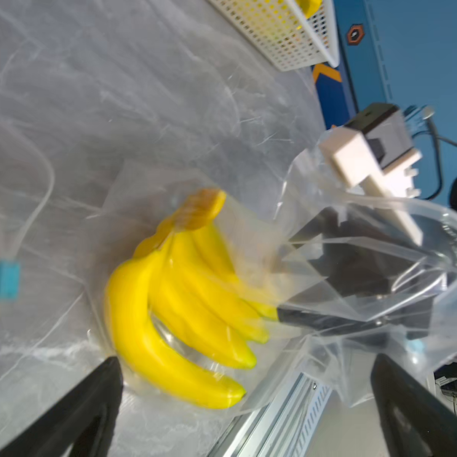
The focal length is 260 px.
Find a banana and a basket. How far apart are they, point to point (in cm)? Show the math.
Banana: pixel (192, 322), depth ≈ 22.8 cm
Basket: pixel (296, 42), depth ≈ 41.9 cm
Gap across the image ≈ 38.3 cm
Depth gap = 41.9 - 22.8 = 19.1 cm
Total distance = √(gap across the image² + depth gap²) = √(38.3² + 19.1²) = 42.8 cm
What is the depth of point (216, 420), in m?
0.277
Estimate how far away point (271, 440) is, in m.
0.338
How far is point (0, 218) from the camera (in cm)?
17.1
